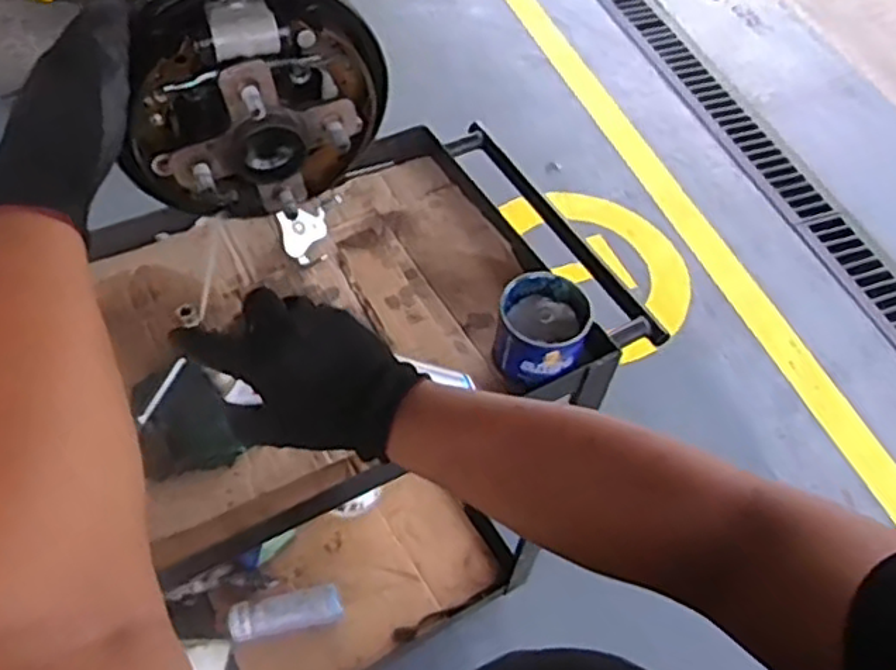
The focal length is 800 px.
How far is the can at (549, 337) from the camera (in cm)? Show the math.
Endpoints: (533, 271), (533, 388)
Physical size ≈ 13.4 cm
Size in pixels = 388 − 271 = 117 px
Distance = focal length × physical size ÷ size in pixels = 800 × 13.4 ÷ 117 = 91.6 cm
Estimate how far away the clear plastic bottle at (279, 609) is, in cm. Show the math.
Endpoints: (228, 627), (342, 601)
Physical size ≈ 21.5 cm
Size in pixels = √((342 − 228)² + (627 − 601)²) = 117 px
Distance = focal length × physical size ÷ size in pixels = 800 × 21.5 ÷ 117 = 147.0 cm
